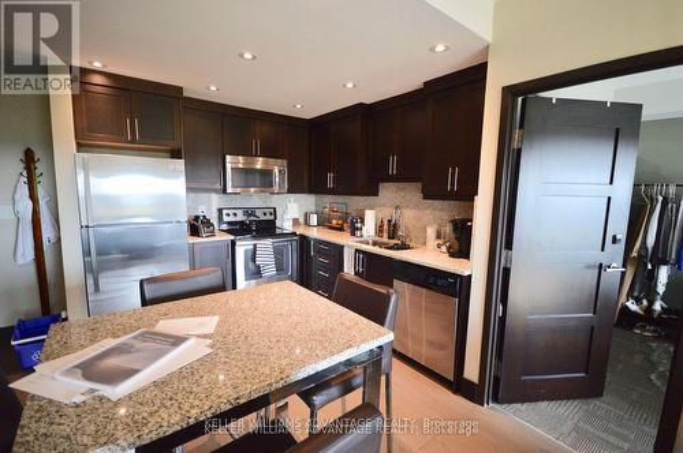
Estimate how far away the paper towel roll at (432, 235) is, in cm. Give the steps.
Opposite edges: (432, 225), (431, 249)
Physical size ~ 22.7 cm
Apparent size = sqrt((432 - 431)**2 + (249 - 225)**2) = 24 px
Focal length ~ 300 px
Distance = focal length * physical size / apparent size = 300 * 22.7 / 24 = 283.8 cm
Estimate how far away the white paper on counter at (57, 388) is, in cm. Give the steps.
Opposite edges: (19, 378), (89, 398)
Physical size ~ 19.3 cm
Apparent size = sqrt((89 - 19)**2 + (398 - 378)**2) = 73 px
Distance = focal length * physical size / apparent size = 300 * 19.3 / 73 = 79.3 cm
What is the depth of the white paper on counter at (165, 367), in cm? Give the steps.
Opposite edges: (109, 399), (210, 339)
Physical size ~ 36.4 cm
Apparent size = sqrt((210 - 109)**2 + (399 - 339)**2) = 117 px
Distance = focal length * physical size / apparent size = 300 * 36.4 / 117 = 93.3 cm
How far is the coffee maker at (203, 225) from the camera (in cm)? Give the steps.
Opposite edges: (189, 226), (215, 226)
Physical size ~ 27.9 cm
Apparent size = 215 - 189 = 26 px
Distance = focal length * physical size / apparent size = 300 * 27.9 / 26 = 321.9 cm
